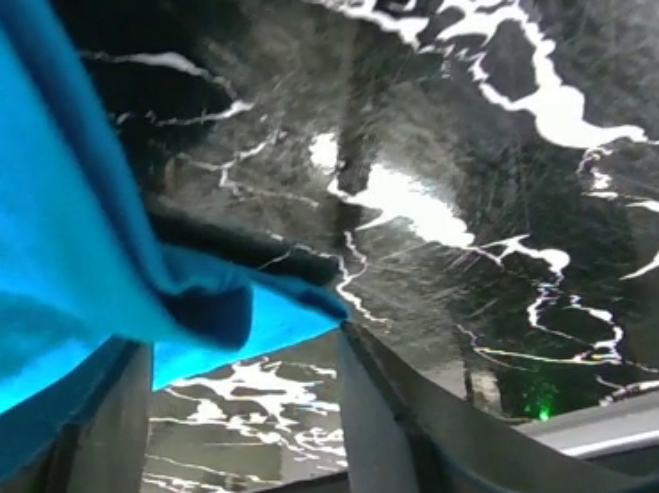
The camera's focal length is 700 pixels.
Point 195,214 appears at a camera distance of 12.9 centimetres.
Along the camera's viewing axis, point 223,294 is 13.3 centimetres out.
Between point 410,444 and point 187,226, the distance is 6.5 centimetres.
